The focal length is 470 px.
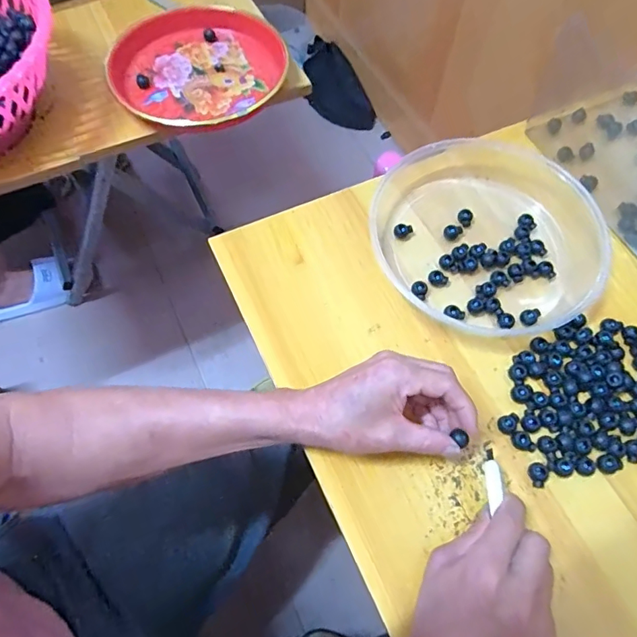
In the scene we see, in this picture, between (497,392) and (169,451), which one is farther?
(497,392)

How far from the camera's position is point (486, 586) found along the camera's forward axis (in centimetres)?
29.5

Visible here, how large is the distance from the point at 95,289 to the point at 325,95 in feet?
2.753

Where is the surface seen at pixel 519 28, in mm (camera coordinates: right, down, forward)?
(413, -596, 963)

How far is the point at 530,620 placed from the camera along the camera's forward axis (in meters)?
0.291

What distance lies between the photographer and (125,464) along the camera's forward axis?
0.354 m

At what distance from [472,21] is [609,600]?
103.4 centimetres

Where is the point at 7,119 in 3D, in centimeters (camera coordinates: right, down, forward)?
(-32.1, -20.5, 48.4)

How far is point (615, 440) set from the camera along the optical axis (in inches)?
15.78

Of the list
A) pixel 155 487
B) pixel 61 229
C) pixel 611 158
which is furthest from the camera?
pixel 61 229

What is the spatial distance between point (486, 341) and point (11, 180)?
1.775ft

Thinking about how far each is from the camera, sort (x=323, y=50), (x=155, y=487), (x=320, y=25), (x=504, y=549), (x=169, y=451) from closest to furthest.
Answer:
(x=504, y=549) → (x=169, y=451) → (x=155, y=487) → (x=323, y=50) → (x=320, y=25)

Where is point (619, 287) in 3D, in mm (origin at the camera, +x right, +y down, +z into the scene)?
(302, -31, 471)

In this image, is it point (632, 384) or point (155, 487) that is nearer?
point (632, 384)

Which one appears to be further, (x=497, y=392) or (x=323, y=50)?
(x=323, y=50)

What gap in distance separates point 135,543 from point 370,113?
1.244 meters

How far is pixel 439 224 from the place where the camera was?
0.504 meters

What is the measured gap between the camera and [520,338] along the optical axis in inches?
17.38

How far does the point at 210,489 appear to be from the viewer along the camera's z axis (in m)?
0.536

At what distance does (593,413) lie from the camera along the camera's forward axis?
0.408 meters

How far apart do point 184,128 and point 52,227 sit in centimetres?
59.4

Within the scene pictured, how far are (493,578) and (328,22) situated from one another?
5.532ft

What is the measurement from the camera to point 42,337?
102.7cm
